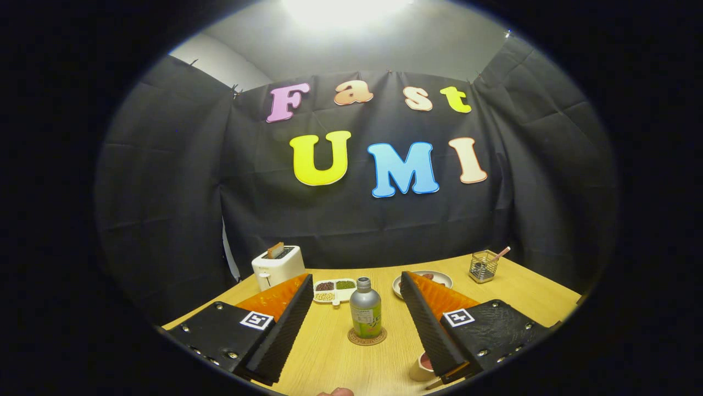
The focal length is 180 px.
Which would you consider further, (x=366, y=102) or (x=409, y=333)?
(x=366, y=102)

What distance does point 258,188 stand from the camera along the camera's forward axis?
0.821 metres

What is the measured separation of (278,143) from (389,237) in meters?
0.793

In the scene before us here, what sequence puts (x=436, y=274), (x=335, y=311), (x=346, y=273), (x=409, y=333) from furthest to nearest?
(x=346, y=273), (x=436, y=274), (x=335, y=311), (x=409, y=333)

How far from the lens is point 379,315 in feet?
0.975

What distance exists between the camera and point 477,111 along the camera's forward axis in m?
0.809

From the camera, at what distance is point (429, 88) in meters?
0.837

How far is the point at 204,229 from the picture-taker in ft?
2.116

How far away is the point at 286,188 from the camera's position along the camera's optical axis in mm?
829

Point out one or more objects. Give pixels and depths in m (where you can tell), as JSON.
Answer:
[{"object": "utensil", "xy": [504, 252], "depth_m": 0.391}, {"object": "round woven coaster", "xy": [367, 342]}, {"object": "pale cup", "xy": [421, 367]}, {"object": "wooden table", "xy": [340, 357]}]

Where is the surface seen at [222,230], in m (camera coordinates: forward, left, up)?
(0.771, 0.731, -0.156)

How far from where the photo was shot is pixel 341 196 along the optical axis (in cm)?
83.7

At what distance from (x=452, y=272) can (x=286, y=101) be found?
1298 mm

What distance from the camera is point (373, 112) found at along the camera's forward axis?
2.799ft

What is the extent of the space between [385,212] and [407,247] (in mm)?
227

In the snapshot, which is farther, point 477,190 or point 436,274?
point 477,190

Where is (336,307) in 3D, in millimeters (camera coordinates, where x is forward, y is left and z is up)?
(449, 60, -345)

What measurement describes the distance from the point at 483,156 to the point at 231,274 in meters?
1.611
